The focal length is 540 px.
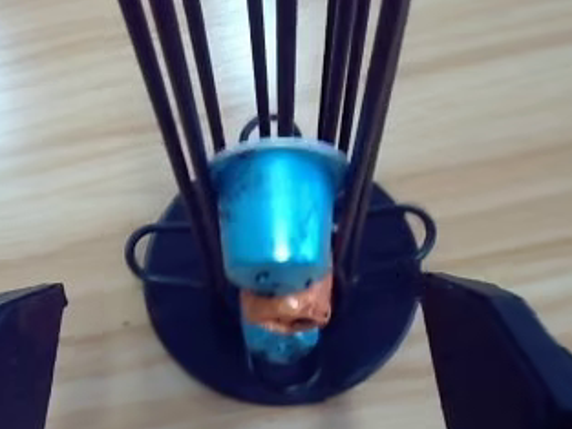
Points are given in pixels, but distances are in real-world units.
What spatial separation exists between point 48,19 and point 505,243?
25.1 cm

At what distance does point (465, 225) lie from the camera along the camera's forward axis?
9.24 inches

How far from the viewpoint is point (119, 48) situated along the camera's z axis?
0.286 m

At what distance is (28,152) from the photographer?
255 millimetres

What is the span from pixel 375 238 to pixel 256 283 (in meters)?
0.112

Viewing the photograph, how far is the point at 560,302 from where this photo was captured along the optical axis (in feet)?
0.715

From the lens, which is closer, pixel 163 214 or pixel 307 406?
pixel 307 406

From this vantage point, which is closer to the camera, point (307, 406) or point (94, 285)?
point (307, 406)

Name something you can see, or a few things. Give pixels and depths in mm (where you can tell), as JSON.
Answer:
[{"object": "teal capsule", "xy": [276, 207], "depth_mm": 116}, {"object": "black wire capsule stand", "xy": [377, 307]}]

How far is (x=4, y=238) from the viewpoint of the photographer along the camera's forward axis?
23.2 centimetres

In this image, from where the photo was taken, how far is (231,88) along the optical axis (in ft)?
0.894

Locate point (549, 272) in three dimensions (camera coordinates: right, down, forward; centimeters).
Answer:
(10.4, 2.4, 22.4)

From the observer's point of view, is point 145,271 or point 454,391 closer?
point 454,391

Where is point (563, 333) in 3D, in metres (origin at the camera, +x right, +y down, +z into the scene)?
(0.105, 0.045, 0.212)

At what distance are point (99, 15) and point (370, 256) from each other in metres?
0.194

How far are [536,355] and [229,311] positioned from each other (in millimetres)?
132

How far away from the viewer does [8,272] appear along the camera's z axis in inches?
8.80

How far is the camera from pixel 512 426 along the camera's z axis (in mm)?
87
